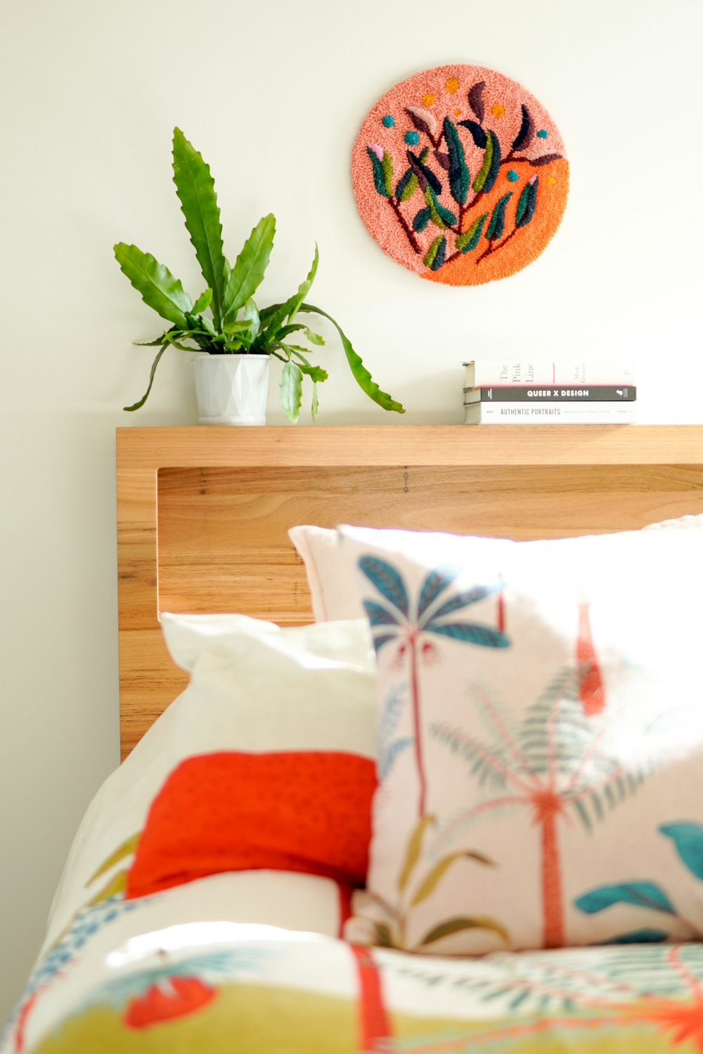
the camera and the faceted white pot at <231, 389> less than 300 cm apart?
yes
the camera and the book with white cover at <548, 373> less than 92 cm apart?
no
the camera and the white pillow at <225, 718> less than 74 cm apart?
no
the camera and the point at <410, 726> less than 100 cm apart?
no
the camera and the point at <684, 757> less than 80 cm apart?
no
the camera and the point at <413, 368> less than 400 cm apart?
yes
